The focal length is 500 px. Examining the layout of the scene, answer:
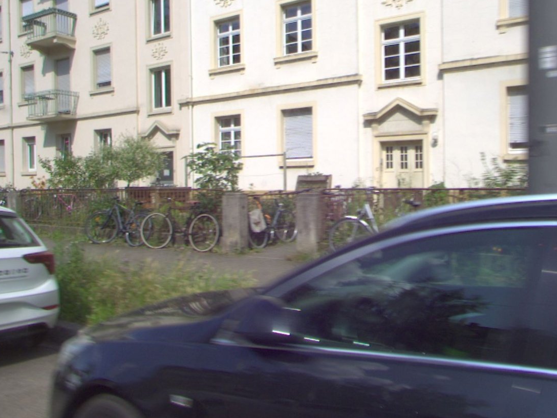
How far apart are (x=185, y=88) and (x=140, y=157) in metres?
5.25

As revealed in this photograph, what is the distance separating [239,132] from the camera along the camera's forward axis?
1784cm

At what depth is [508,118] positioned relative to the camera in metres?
12.0

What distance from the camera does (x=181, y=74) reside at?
735 inches

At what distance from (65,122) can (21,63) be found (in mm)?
4689

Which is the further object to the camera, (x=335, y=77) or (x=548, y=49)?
(x=335, y=77)

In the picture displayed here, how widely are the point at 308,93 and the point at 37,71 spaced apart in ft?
50.0

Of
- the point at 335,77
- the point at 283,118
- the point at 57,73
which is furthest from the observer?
the point at 57,73

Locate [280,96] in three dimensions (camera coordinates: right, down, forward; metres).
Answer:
(0.08, -3.46, 15.96)

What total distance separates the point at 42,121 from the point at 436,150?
736 inches

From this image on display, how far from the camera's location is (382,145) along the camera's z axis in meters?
14.2

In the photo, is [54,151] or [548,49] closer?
[548,49]

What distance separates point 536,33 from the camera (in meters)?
3.16

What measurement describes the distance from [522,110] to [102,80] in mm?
16795

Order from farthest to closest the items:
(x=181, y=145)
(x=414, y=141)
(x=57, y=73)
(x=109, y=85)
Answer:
(x=109, y=85), (x=57, y=73), (x=181, y=145), (x=414, y=141)

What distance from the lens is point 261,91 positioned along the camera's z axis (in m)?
16.3

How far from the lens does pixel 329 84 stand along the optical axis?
14.8 metres

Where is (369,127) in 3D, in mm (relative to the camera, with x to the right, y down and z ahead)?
(2655, -2246, 14250)

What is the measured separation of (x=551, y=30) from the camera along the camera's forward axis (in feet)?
10.1

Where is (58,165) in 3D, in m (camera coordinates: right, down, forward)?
(-9.93, -1.92, 23.53)

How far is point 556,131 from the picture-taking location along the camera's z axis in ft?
10.7

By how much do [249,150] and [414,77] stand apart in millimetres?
6007

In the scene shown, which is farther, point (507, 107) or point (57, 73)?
point (57, 73)
